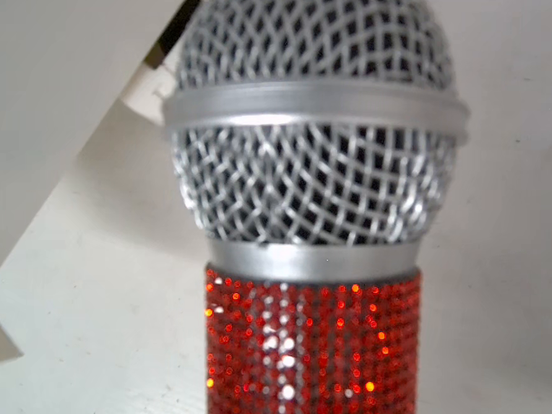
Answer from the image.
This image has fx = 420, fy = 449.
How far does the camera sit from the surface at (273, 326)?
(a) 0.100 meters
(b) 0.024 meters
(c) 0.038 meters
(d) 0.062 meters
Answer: (d)
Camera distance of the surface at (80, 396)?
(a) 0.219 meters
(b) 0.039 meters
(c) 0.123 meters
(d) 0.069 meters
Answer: (a)
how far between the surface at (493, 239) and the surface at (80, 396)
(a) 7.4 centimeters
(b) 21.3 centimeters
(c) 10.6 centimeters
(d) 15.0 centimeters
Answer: (b)
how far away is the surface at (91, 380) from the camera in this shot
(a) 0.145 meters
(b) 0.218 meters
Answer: (b)
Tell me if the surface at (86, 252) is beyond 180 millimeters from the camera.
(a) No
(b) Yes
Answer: (b)
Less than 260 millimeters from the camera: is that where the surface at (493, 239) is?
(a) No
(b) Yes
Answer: (b)
